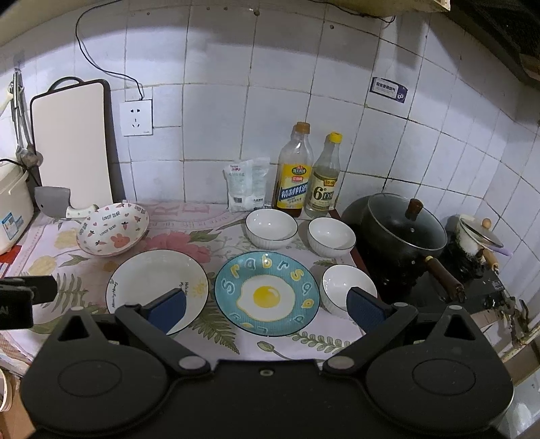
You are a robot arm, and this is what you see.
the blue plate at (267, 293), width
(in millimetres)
196 mm.

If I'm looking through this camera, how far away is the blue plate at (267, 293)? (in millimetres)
482 mm.

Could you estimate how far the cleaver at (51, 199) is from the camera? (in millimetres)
512 mm.

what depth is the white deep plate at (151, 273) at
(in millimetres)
479 mm.

